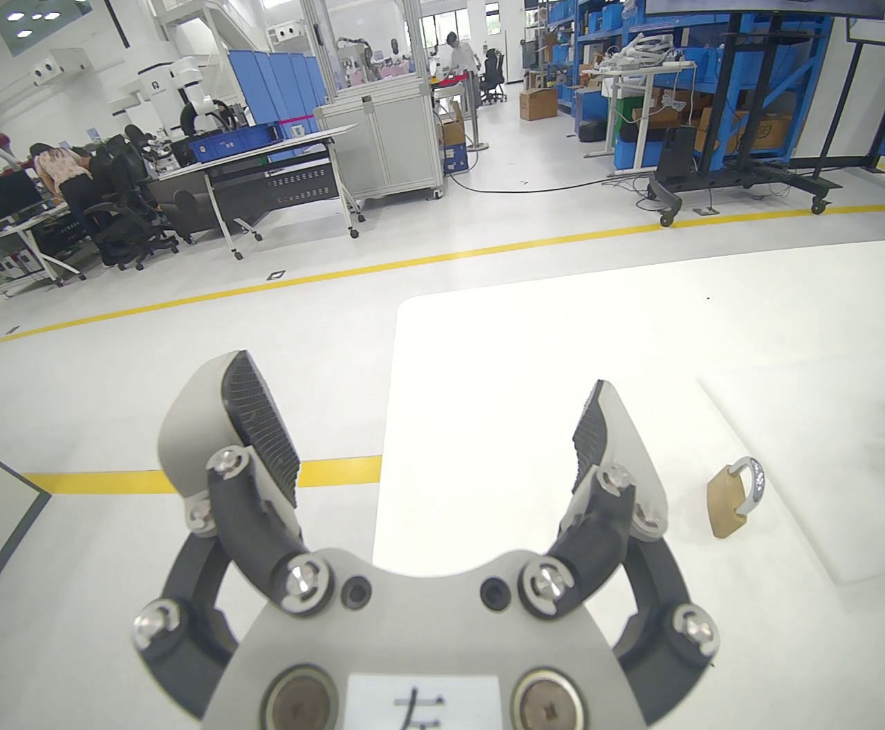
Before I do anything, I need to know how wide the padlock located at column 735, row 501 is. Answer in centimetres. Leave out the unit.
3.5
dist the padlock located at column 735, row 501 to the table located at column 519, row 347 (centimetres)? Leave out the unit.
24.8
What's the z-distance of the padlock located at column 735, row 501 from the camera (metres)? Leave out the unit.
0.223
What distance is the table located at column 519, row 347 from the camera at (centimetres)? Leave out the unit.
41.2
